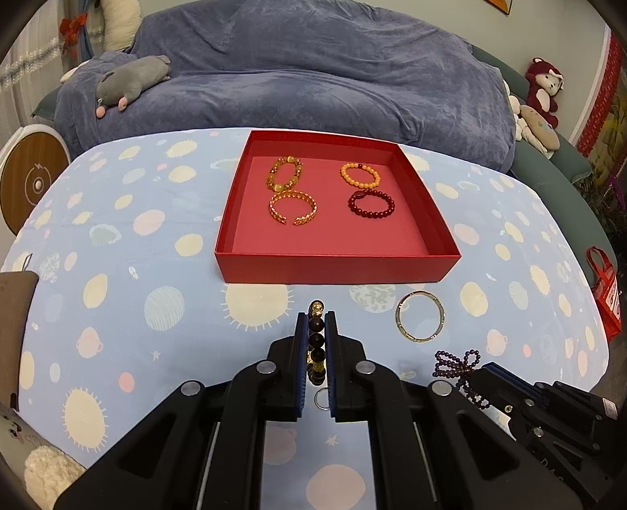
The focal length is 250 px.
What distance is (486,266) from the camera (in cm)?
29.3

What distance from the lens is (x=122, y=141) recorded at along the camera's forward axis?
0.406 m

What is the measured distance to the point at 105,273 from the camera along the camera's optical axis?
216 mm

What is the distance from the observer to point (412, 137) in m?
0.846

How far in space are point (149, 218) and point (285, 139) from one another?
9.19 inches

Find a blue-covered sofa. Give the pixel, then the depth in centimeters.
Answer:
[315, 82], 83.0 centimeters

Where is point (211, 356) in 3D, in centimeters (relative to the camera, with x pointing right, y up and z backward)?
(-8.9, -8.9, -19.0)

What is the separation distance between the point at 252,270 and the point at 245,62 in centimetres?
122.6

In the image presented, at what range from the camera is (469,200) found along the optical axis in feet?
1.274

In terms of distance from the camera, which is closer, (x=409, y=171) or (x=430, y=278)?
(x=430, y=278)

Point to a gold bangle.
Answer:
(419, 317)

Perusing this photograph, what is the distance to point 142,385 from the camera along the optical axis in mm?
159

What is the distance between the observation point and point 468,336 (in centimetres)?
22.6

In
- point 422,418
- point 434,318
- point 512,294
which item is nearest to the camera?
point 422,418

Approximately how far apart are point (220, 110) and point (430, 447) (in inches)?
37.90

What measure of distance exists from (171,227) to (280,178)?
0.167m

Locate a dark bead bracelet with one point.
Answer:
[316, 339]

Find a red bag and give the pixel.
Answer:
(607, 294)

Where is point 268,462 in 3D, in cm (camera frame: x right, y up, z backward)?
(-3.6, -16.3, -14.2)

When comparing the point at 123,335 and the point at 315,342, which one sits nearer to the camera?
the point at 315,342

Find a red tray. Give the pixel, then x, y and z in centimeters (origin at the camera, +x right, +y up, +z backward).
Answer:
[336,266], at (2.0, -1.0, -22.1)

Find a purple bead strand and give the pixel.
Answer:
(460, 363)

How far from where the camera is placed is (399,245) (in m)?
0.293
